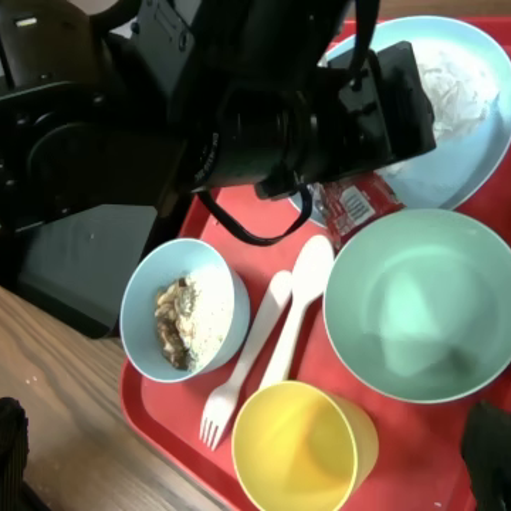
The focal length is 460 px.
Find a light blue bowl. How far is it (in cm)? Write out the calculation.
Location: (183, 256)
Endpoints: (132, 364), (229, 267)
Size in pixels = sqrt((229 - 132)^2 + (364 - 267)^2) = 137 px
Physical size ≈ 11.4 cm
Depth = focal length * physical size / size in pixels = 460 * 11.4 / 137 = 38.3 cm
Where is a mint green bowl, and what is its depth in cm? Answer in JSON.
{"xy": [426, 295], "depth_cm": 31.8}
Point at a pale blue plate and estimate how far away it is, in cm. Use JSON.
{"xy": [449, 172], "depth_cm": 33.4}
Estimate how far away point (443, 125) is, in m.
0.34
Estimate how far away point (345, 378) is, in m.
0.34
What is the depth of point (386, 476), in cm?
30.4
